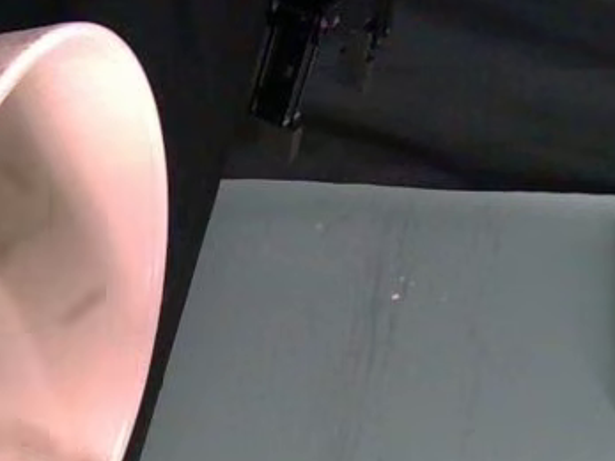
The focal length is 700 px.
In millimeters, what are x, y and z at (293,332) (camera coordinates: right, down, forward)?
(-18, 125, 852)

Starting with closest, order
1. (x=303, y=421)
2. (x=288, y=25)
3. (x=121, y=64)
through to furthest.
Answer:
(x=121, y=64)
(x=288, y=25)
(x=303, y=421)

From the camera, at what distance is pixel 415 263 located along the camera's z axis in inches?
35.64

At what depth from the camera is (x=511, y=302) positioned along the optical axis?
2.887ft

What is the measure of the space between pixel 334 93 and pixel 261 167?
0.132 meters

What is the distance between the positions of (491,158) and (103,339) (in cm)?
73.4

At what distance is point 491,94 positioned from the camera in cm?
88.6

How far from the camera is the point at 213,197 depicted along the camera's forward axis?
1.912 ft

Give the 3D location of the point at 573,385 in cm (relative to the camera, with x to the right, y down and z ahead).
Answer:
(30.3, 18.0, 82.7)

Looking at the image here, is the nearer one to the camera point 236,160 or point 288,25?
point 288,25

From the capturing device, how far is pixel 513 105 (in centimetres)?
88.8

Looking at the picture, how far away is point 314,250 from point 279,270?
53mm

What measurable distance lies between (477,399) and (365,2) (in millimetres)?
594

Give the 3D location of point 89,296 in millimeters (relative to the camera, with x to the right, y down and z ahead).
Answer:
(-69, 21, 214)

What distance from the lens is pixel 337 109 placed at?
2.922 feet

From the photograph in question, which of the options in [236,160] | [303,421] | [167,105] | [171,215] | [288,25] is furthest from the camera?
[236,160]

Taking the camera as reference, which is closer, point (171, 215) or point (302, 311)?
point (171, 215)

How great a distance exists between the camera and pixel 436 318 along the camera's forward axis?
2.843 feet

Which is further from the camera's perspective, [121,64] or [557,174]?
[557,174]

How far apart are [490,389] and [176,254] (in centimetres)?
47.6

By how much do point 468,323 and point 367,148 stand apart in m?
0.244

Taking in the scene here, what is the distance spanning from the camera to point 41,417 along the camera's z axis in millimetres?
196

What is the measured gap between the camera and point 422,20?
33.57 inches
